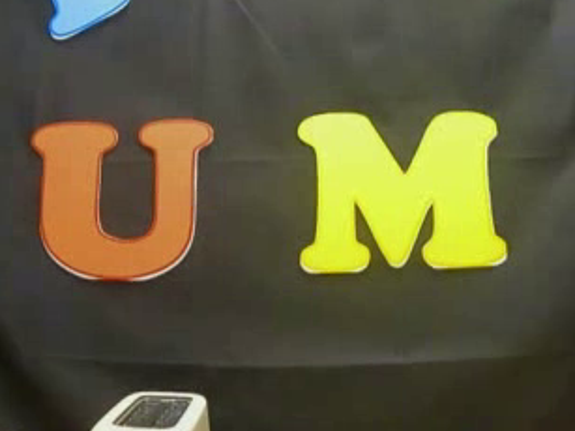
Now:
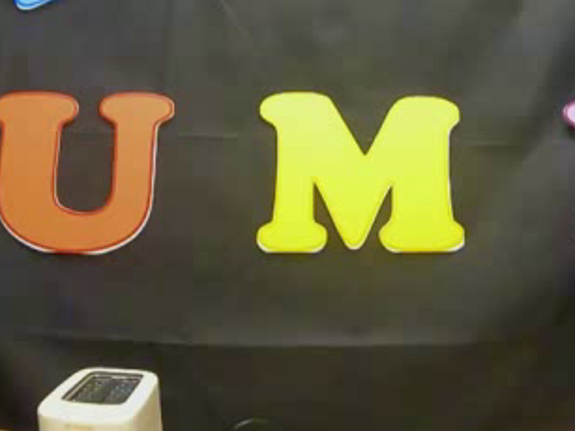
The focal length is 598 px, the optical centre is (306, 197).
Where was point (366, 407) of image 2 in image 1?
[415, 423]
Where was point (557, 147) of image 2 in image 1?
out of view
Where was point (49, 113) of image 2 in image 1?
[89, 142]
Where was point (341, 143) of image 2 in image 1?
[380, 161]
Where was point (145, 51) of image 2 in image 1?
[181, 77]
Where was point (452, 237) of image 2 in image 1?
[494, 251]
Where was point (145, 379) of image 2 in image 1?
[194, 401]
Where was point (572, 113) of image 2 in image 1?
out of view
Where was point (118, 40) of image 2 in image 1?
[154, 67]
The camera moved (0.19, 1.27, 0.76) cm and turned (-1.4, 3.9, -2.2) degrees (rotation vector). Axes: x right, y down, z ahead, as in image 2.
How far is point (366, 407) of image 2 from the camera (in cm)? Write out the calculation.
In image 1: (415, 423)
Lens distortion: too large to triangulate
Estimated depth ≈ 93.5 cm
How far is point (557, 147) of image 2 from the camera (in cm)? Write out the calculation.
In image 1: out of view, so can't triangulate
Estimated depth ≈ 99.5 cm
